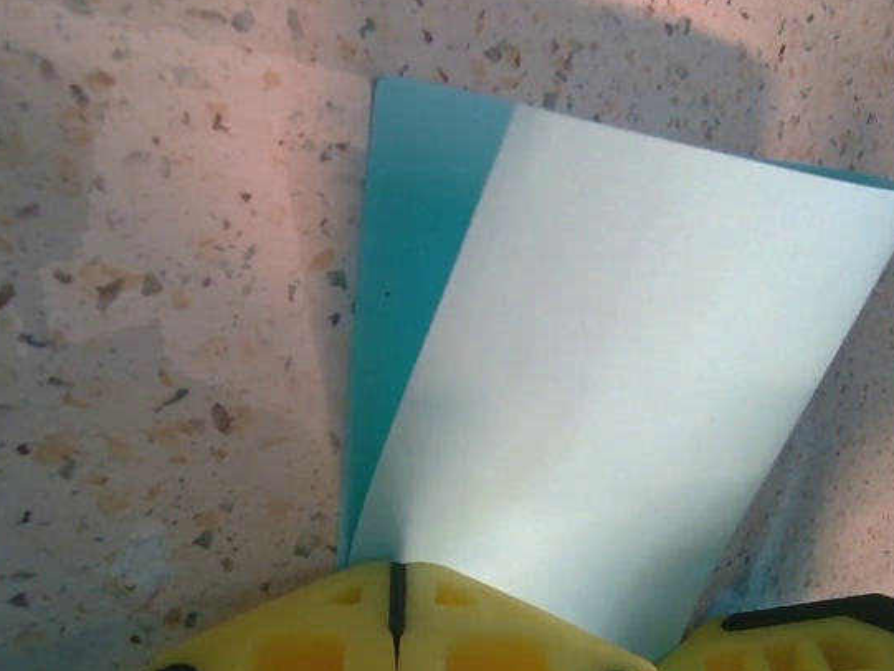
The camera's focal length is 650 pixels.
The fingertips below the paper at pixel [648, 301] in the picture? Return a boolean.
true
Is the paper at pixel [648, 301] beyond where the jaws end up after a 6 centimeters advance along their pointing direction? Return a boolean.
false
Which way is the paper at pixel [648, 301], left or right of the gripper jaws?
right
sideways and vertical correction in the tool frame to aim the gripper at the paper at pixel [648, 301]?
3.8 centimeters right, then 3.6 centimeters up
